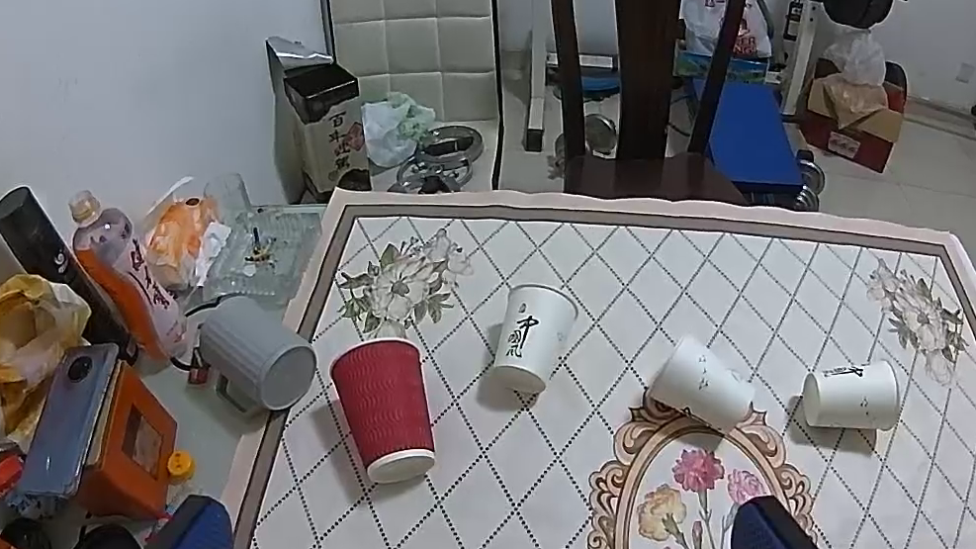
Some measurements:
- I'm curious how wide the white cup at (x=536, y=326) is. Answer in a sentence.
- Side to side, the width of the white cup at (x=536, y=326) is about 0.061 metres.
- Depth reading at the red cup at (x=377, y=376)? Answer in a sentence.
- The red cup at (x=377, y=376) lies at roughly 0.522 metres from the camera.
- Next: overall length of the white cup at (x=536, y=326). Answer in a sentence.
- In the real world, the longest dimension of the white cup at (x=536, y=326) is about 0.103 metres.
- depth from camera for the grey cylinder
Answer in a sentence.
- From the lens, the grey cylinder is about 0.542 metres away.
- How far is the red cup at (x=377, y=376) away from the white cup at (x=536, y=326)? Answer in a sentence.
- A straight line from the red cup at (x=377, y=376) to the white cup at (x=536, y=326) would be 0.155 metres long.
